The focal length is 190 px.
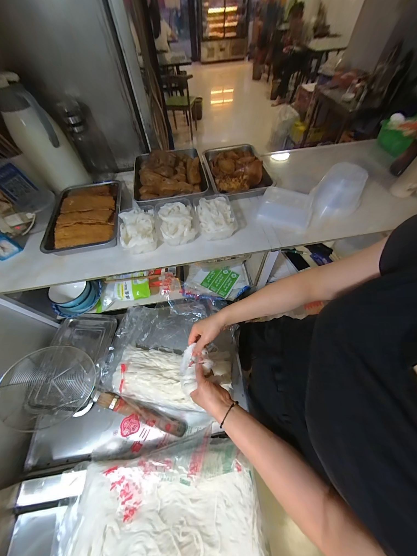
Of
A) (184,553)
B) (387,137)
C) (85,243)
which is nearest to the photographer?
(184,553)

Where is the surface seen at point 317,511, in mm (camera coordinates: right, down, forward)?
(151, 324, 263)

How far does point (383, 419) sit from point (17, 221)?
0.839 m

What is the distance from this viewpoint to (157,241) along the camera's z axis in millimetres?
516

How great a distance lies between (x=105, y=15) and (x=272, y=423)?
1045mm

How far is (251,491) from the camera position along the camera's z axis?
0.388m

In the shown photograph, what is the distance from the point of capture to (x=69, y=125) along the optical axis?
568mm

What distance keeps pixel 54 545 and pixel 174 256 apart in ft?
2.133

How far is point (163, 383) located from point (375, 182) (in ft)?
3.175

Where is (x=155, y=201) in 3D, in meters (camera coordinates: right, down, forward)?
(-0.163, -0.235, 0.581)

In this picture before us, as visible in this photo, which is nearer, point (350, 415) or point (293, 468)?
point (350, 415)

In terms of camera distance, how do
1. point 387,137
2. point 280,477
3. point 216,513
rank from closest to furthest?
point 280,477, point 216,513, point 387,137

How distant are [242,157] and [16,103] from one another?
26.03 inches

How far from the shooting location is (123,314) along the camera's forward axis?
0.715 m

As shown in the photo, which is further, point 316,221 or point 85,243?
point 316,221

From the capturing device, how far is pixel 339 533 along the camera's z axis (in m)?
0.224

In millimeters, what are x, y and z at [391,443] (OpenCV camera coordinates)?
(154, 139, 159)

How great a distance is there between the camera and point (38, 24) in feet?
1.625

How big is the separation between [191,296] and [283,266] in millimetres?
394

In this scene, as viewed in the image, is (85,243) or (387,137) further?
(387,137)

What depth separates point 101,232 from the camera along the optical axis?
543 mm

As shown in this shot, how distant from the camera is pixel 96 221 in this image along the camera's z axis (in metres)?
0.546

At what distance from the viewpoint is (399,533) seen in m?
0.136
